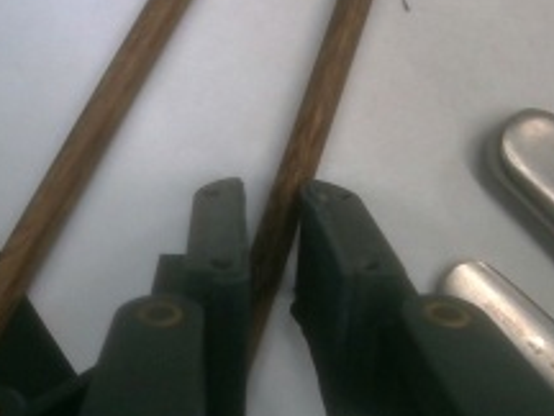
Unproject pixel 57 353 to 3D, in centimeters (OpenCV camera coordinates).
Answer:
(-4.5, 2.9, 11.0)

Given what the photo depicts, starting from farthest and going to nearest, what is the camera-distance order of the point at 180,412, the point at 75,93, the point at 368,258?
the point at 75,93 → the point at 368,258 → the point at 180,412

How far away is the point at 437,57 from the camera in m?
0.114

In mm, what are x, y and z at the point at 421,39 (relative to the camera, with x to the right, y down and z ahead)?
(29, -34, 113)

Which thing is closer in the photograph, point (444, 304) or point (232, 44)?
point (444, 304)

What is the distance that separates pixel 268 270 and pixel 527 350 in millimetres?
56

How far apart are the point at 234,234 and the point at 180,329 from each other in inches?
0.76

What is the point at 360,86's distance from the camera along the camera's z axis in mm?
113

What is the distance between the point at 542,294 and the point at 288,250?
0.185ft

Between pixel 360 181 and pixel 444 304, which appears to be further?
pixel 360 181

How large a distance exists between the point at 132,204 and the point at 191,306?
1.92 inches

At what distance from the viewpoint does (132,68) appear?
108mm

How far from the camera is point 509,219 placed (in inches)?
4.58

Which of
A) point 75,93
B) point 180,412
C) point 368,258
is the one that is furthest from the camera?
point 75,93

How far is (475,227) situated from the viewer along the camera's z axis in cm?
11.6

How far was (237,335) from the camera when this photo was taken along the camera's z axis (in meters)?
0.073

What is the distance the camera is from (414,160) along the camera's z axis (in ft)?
0.376

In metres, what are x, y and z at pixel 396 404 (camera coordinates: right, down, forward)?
(0.014, 0.023, 0.069)

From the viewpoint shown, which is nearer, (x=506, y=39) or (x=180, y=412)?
(x=180, y=412)

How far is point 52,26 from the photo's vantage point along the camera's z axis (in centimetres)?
10.8

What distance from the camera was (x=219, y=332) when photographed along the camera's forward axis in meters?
0.073

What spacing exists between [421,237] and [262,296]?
0.123 feet

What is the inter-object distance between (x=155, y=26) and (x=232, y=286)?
2.43 inches
